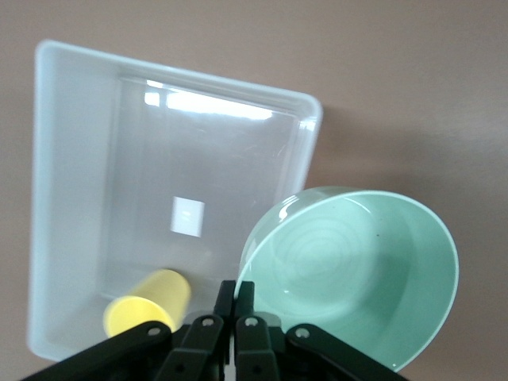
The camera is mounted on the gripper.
Measured across, the small white label located at 187,210 comes to 37 mm.
The range from the camera to the mint-green bowl located at 357,263 is 206 mm.
A straight line from the small white label located at 187,210 to the yellow cup located at 159,299 would be 107 mm long.
For the yellow cup located at 159,299 versus the small white label located at 187,210, closer to the camera is the yellow cup.
